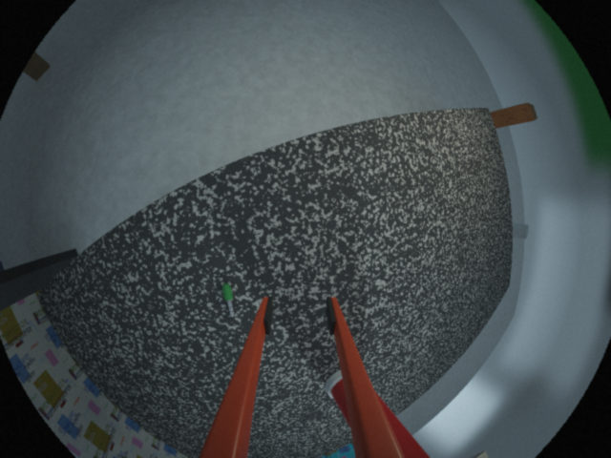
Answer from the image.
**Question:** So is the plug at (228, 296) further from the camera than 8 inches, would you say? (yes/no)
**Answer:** Yes.

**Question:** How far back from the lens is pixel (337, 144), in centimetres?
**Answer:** 29.8 centimetres.

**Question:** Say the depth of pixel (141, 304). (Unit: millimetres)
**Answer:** Its depth is about 226 millimetres.

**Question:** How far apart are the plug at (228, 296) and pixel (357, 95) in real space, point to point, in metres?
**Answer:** It comes to 1.230 metres.

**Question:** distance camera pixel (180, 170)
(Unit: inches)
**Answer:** About 30.4 inches.

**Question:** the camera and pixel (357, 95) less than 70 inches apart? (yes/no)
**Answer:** Yes.

